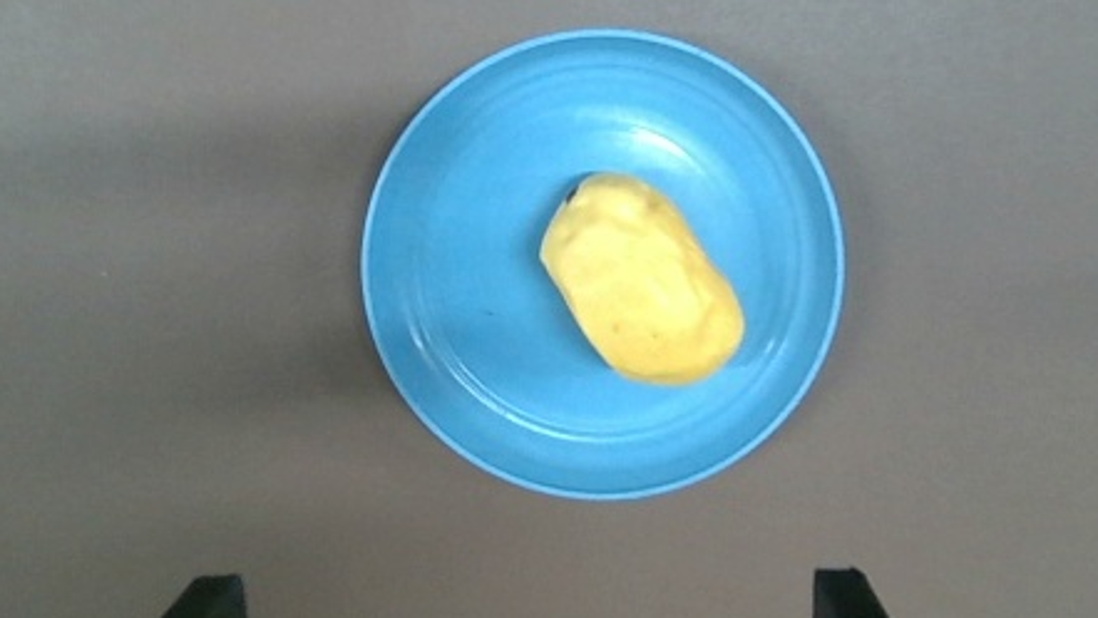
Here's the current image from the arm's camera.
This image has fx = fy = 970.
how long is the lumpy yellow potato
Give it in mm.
87 millimeters
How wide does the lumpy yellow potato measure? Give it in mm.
56 millimeters
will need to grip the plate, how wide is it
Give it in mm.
195 millimeters
